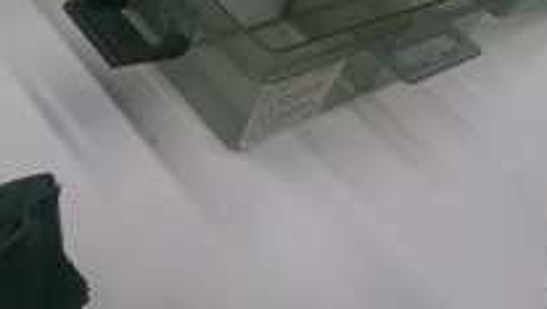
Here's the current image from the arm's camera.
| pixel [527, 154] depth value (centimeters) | 23 |
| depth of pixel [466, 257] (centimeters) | 18 |
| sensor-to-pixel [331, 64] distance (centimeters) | 17 |
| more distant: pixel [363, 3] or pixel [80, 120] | pixel [363, 3] |
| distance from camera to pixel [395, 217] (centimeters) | 18 |
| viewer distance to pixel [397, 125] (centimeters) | 21 |
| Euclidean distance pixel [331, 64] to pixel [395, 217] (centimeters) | 5 |
